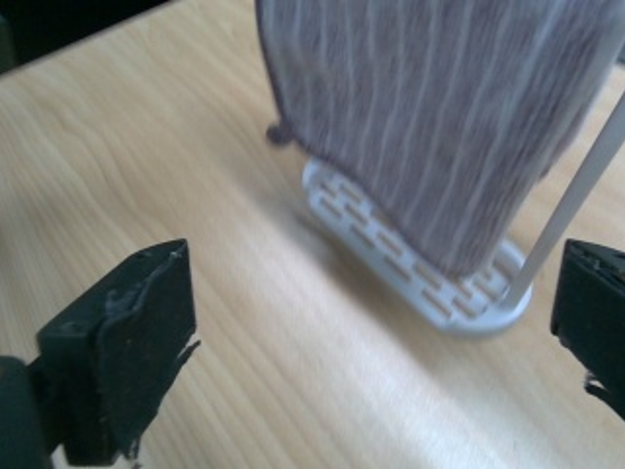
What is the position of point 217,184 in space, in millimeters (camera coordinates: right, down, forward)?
(-70, -37, 320)

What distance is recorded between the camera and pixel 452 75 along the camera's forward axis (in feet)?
0.478

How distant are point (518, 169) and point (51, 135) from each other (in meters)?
0.381

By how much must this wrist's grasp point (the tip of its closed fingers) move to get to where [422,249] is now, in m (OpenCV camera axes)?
(0.034, 0.000, 0.075)

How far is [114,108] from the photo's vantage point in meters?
0.389

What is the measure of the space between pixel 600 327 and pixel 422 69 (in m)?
0.112

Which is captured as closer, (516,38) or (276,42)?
(516,38)

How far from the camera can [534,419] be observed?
0.204 meters

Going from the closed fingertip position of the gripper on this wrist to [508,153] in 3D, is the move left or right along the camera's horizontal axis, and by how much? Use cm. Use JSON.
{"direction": "right", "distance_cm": 5.2}

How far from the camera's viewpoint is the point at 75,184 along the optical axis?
338mm

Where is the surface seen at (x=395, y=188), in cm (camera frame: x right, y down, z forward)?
(3.8, -2.1, 19.0)

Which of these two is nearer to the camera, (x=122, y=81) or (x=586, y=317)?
(x=586, y=317)

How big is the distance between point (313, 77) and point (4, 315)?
24.4 cm

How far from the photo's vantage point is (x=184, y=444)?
0.220 meters

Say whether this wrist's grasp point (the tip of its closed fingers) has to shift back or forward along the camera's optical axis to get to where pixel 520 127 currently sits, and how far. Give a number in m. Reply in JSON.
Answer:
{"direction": "forward", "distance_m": 0.023}

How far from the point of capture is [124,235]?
11.94 inches

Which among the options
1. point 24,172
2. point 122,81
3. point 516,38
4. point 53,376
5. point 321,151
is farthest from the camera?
point 122,81

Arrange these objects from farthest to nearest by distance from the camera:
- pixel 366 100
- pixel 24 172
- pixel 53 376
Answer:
pixel 24 172
pixel 366 100
pixel 53 376

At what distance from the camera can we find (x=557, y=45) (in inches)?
4.60

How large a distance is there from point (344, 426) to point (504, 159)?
151 millimetres

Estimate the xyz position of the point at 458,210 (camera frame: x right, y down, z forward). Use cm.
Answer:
(5.8, -1.0, 16.5)

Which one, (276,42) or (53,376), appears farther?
(276,42)

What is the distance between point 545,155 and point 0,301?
0.323m

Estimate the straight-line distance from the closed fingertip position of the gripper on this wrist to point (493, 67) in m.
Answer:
0.077

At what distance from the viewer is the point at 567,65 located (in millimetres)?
119

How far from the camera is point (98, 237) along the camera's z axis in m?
0.305

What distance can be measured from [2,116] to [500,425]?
1.537 ft
